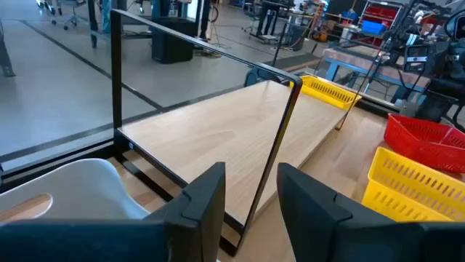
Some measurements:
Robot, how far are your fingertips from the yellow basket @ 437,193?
37.2 cm from the fingertips.

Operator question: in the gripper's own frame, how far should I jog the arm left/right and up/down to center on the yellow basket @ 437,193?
It's 28.4 cm right and 14.2 cm down in the gripper's frame.

